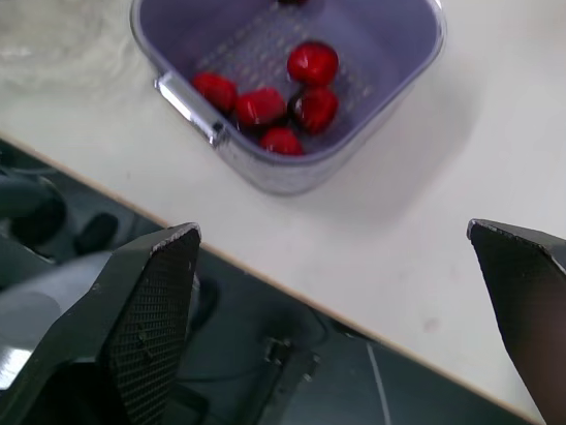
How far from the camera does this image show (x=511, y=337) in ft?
0.265

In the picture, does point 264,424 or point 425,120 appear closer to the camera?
point 425,120

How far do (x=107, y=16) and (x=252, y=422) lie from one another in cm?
82.7

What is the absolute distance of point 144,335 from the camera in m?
0.068

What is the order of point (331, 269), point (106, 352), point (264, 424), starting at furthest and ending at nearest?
point (264, 424) → point (331, 269) → point (106, 352)

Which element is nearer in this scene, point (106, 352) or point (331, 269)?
point (106, 352)

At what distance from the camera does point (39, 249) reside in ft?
2.823

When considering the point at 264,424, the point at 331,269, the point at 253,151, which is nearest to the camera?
the point at 253,151

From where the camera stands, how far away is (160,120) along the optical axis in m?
0.278

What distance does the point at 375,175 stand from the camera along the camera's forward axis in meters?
0.274

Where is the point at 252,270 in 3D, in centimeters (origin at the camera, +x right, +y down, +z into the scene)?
(-1.9, 3.7, 26.2)

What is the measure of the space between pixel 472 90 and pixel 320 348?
0.726 metres

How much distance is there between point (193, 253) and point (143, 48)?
6.02 inches

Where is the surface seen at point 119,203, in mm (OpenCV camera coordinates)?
(-107, -6, 268)

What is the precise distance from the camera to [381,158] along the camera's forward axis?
10.86 inches

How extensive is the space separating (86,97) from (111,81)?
2.0 centimetres

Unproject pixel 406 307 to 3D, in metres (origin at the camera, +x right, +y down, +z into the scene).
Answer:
(0.080, 0.061, 0.259)

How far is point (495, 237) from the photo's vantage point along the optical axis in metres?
0.088

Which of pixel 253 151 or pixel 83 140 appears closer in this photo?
pixel 253 151

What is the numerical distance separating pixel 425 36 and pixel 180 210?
0.187 metres

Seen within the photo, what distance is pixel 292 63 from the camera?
0.829ft

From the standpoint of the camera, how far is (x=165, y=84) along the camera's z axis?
201mm

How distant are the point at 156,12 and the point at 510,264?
0.723 ft
